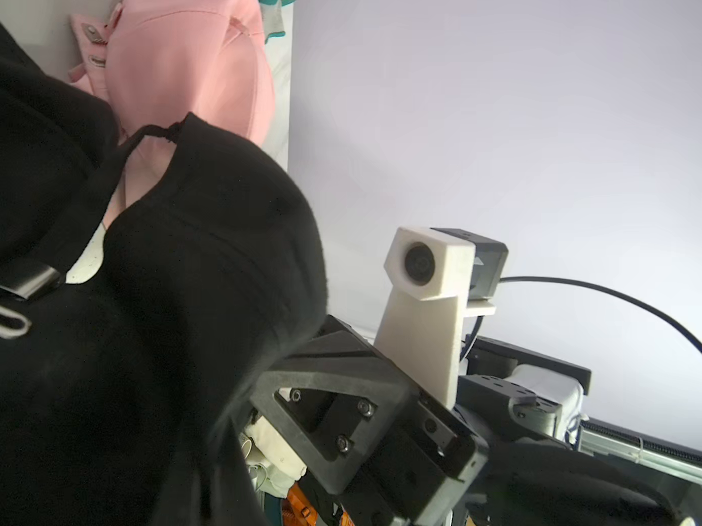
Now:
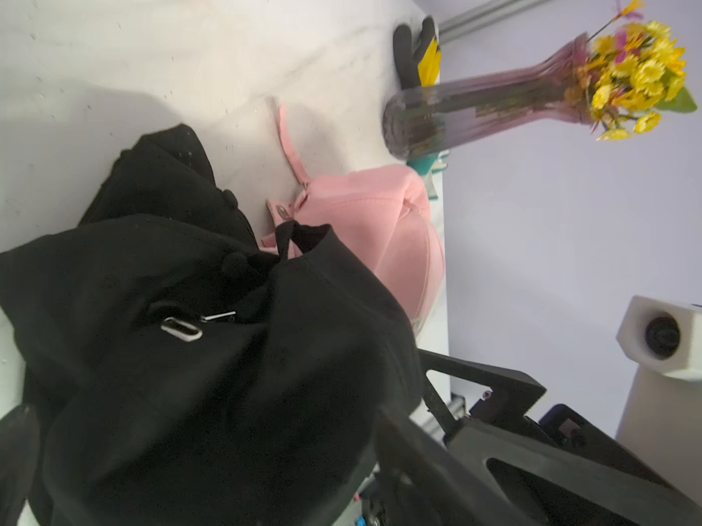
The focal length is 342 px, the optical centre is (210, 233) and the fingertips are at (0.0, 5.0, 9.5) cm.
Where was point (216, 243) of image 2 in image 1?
out of view
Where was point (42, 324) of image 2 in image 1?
out of view
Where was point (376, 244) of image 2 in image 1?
[196, 72]
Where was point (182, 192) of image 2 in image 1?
out of view
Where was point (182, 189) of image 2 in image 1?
out of view
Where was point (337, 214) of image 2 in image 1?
[154, 31]
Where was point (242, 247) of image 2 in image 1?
out of view
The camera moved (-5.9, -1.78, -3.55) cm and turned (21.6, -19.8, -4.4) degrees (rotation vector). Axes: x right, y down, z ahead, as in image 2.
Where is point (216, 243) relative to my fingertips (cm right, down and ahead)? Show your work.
Match in image 1: out of view, so can't triangulate
Estimated depth: about 19.0 cm
Right of the camera = (x - centre x) * depth / focal length = (216 - 210) * 19.0 / 342 = 0.3 cm
Down from the camera = (y - centre y) * depth / focal length = (243 - 233) * 19.0 / 342 = 0.6 cm
From the fingertips = (right, down, depth) - fingertips = (0.3, 0.6, 19.0) - (0.0, 5.0, 9.5) = (0.3, -4.4, 9.5) cm
If I closed now, would that point be between the fingertips? no
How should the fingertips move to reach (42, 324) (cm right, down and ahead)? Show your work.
Match in image 1: out of view, so can't triangulate
Estimated depth: about 17.5 cm
Right of the camera: about -8.6 cm
Down from the camera: about 4.4 cm
From the fingertips = (right, down, depth) - fingertips = (-8.6, 4.4, 17.5) - (0.0, 5.0, 9.5) = (-8.6, -0.6, 8.0) cm
If I closed now, would that point be between the fingertips? no
